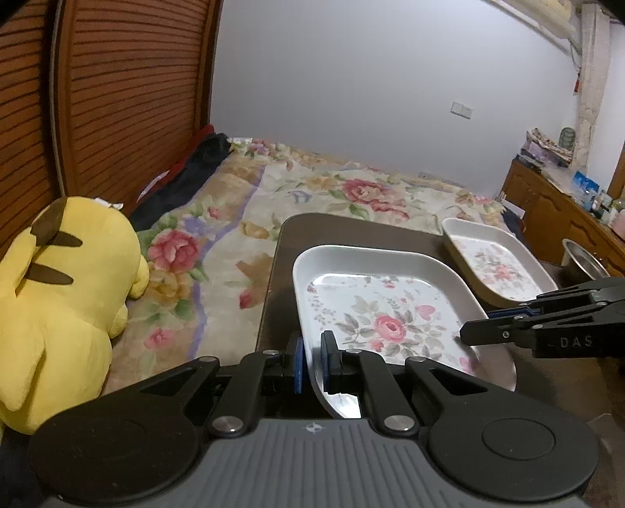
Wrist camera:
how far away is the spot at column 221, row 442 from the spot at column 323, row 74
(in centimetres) 204.3
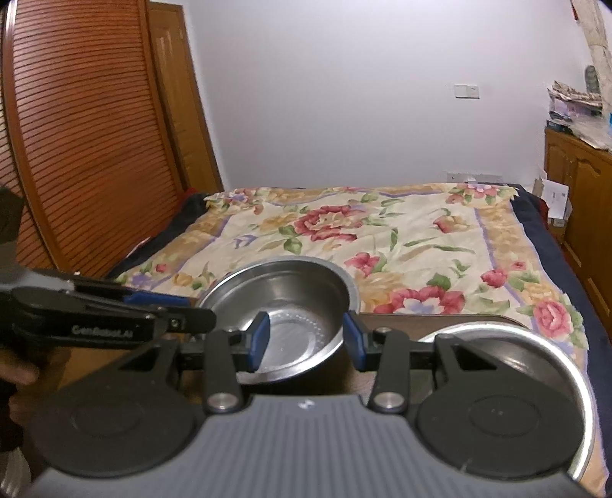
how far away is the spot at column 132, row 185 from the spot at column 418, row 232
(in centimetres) 109.6
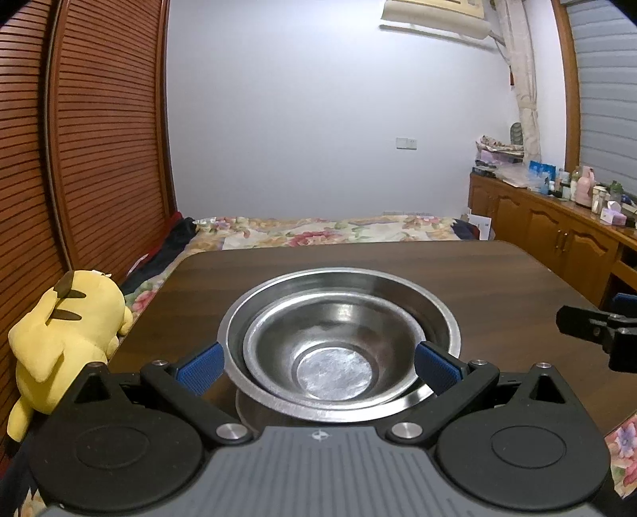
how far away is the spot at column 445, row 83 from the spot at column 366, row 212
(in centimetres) 129.5
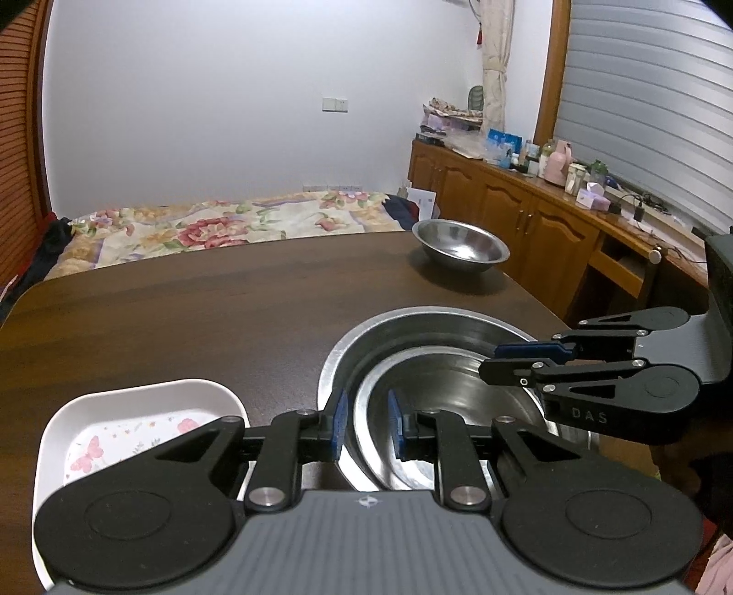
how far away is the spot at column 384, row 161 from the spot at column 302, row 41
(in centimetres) 102.6
